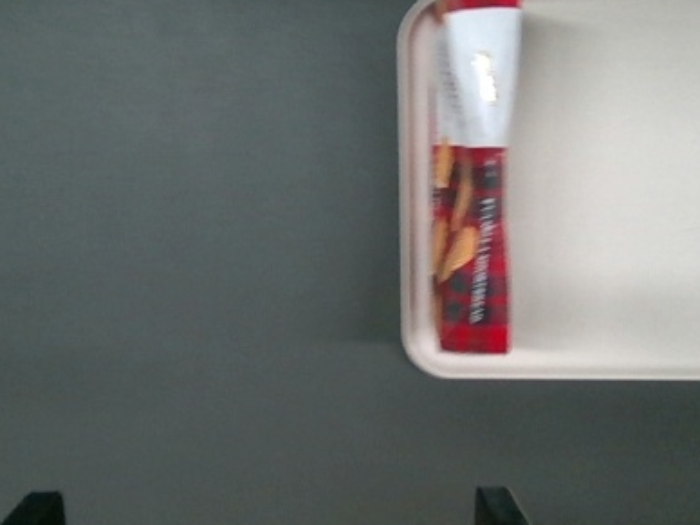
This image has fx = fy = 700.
1. How far should the fingers shift up or down, in the wrist frame, to be in line with the tray at (699, 147)?
(A) 85 millimeters down
(B) 85 millimeters up
(B)
2. Robot, how far forward along the tool axis is the tray at (699, 147) from your fingertips?
(A) 1486 millimeters
(B) 682 millimeters
(C) 313 millimeters
(D) 143 millimeters
(C)
3. What lateral offset separates the tray at (699, 147) from the gripper's fingertips?
(A) 266 millimeters right
(B) 266 millimeters left
(A)
